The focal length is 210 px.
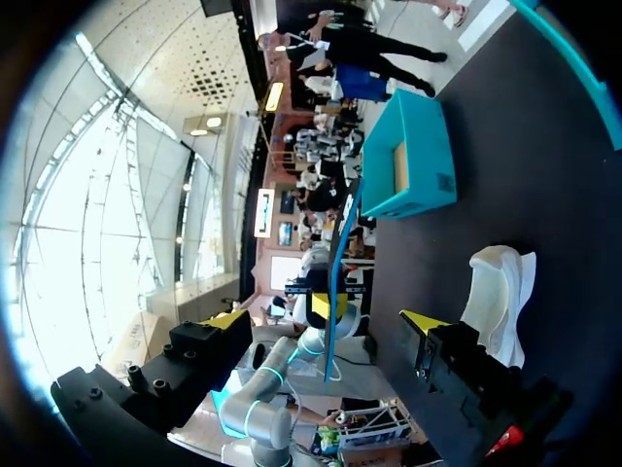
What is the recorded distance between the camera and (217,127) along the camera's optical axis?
5.17m

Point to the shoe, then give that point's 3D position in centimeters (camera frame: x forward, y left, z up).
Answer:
(496, 293), at (21.2, -24.8, -7.8)

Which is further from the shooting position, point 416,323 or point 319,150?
point 319,150

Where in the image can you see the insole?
[334, 270]

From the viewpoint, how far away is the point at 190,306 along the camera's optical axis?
481.1cm

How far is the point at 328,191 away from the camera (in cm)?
199.8

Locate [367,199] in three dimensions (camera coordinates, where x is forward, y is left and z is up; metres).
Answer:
(0.755, -0.163, 0.149)

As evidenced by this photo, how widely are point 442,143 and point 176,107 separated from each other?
6588 mm

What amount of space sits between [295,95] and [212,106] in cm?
276.3

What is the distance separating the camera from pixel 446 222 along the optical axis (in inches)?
17.71

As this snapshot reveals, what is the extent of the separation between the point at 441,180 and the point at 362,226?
6.438 ft

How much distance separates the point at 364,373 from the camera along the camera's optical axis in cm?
83.9

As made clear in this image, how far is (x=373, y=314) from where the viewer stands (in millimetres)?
925

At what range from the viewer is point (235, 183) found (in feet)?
21.46

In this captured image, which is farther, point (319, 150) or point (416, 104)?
point (319, 150)

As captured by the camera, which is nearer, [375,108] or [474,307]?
[474,307]

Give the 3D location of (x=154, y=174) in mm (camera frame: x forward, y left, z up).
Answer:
(3586, 4250, 1612)

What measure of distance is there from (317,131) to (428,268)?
4.33 metres

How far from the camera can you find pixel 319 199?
2116 mm
